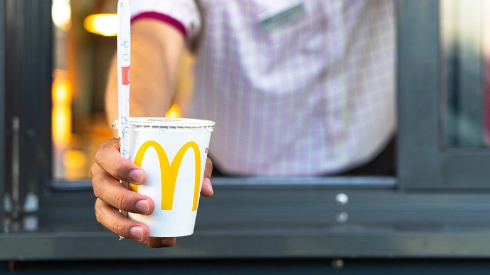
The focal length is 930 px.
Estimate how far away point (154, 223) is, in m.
0.834
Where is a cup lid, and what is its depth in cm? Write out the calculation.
Location: (169, 124)
Opposite edges: (114, 122), (215, 124)
Size in pixels = √((215 − 114)² + (124 − 122)²) = 101 px
Physical size ≈ 8.9 cm
Depth = focal length × physical size / size in pixels = 930 × 8.9 / 101 = 82.0 cm
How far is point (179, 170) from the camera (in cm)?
82.3
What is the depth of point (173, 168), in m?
0.820
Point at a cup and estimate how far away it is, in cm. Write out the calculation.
Location: (170, 170)
Opposite edges: (169, 118), (171, 235)
Size in pixels = √((171 − 169)² + (235 − 118)²) = 117 px
Physical size ≈ 10.3 cm
Depth = focal length × physical size / size in pixels = 930 × 10.3 / 117 = 81.9 cm
